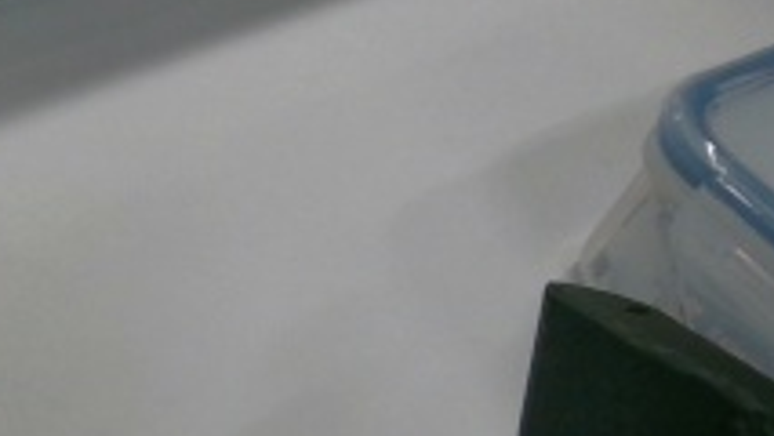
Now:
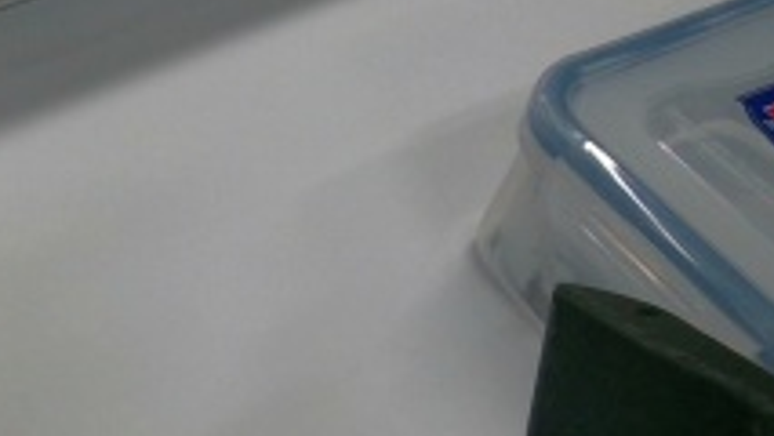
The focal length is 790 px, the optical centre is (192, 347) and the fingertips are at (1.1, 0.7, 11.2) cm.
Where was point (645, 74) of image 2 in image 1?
out of view
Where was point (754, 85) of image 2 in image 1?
out of view
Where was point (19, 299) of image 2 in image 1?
[47, 290]
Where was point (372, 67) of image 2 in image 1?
[464, 76]
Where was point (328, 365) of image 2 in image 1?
[392, 377]
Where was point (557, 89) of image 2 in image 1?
[693, 107]
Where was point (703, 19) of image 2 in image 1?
out of view
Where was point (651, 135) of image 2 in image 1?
out of view
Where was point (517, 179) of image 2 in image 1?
[632, 202]
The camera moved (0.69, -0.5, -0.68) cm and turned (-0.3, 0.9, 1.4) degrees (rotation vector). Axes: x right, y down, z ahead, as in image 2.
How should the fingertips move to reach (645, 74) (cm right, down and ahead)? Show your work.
Match in image 1: out of view, so can't triangulate
Depth by eye ≈ 16.5 cm
Right of the camera ≈ 9.6 cm
Down from the camera ≈ -5.8 cm
From the fingertips = (right, down, depth) - fingertips = (9.6, -5.8, 16.5) - (1.1, 0.7, 11.2) = (8.5, -6.5, 5.3) cm
Would the fingertips close on that exact spot? no
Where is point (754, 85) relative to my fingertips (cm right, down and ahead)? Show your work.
Match in image 1: out of view, so can't triangulate
Depth by eye ≈ 16.7 cm
Right of the camera = (x - centre x) * depth / focal length = (754 - 192) * 16.7 / 790 = 11.9 cm
Down from the camera = (y - centre y) * depth / focal length = (85 - 347) * 16.7 / 790 = -5.5 cm
From the fingertips = (right, down, depth) - fingertips = (11.9, -5.5, 16.7) - (1.1, 0.7, 11.2) = (10.8, -6.2, 5.5) cm
Would the fingertips close on that exact spot? no
